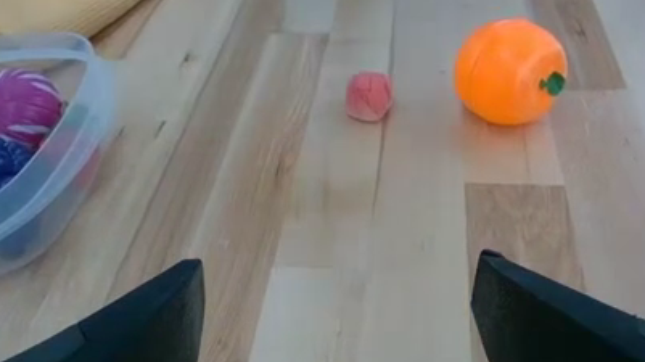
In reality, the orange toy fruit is 0.053 meters wide.
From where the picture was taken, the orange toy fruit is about 0.261 meters away.
